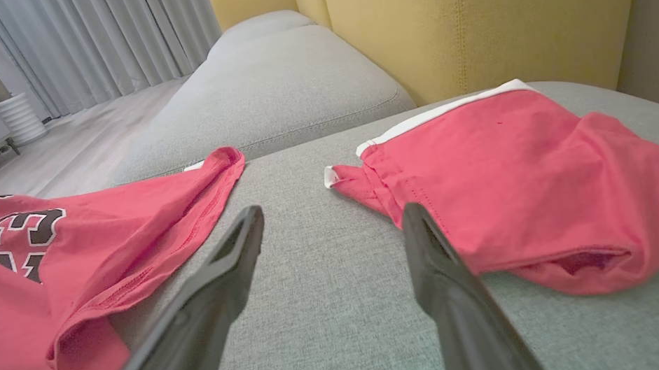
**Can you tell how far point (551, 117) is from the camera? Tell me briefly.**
It's about 9.4 in away.

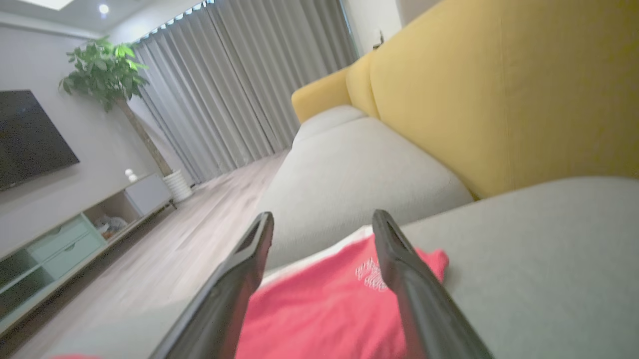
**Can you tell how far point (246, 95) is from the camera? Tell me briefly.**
It's about 131.5 in away.

